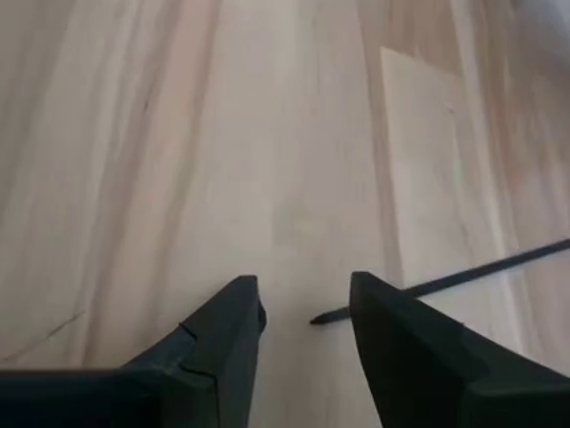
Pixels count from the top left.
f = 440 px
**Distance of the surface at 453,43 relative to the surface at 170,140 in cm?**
12.3

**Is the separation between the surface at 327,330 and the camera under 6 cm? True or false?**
False

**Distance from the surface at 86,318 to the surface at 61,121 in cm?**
4.7

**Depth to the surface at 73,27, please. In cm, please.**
10.9

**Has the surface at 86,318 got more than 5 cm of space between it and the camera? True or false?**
True

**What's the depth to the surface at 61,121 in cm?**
10.1

